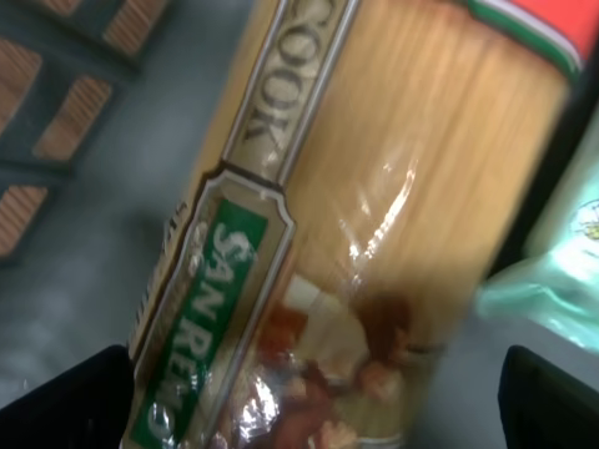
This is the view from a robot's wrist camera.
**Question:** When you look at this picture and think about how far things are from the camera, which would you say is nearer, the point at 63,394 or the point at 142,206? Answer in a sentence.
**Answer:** Between the point at 63,394 and the point at 142,206, the lens is nearest to the point at 63,394.

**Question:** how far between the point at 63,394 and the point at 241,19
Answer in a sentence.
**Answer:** The 3D distance between the point at 63,394 and the point at 241,19 comes to 107 millimeters.

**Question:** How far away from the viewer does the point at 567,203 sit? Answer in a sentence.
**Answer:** Along the camera's viewing axis, the point at 567,203 is 92 millimeters out.

